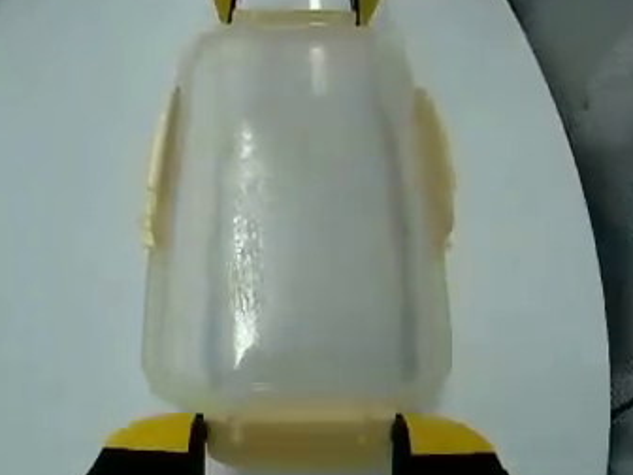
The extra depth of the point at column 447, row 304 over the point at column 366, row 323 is thirty-five millimetres.
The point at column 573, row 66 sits two hundred fifty-eight millimetres from the camera.
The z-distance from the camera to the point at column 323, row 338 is one hundred sixty-nine millimetres.
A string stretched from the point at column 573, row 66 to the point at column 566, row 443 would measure two hundred eighty-one millimetres.
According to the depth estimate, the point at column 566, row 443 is one hundred seventy-five millimetres from the camera.
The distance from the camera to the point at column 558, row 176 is two hundred thirty-three millimetres.
